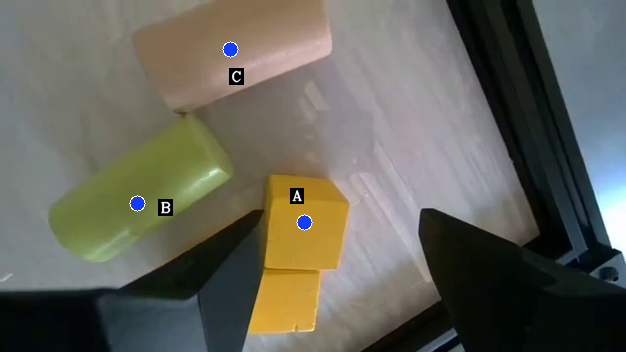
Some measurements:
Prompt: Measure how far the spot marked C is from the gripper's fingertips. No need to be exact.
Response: about 3 in

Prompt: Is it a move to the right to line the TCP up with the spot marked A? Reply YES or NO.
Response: NO

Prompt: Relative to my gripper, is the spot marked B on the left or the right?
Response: left

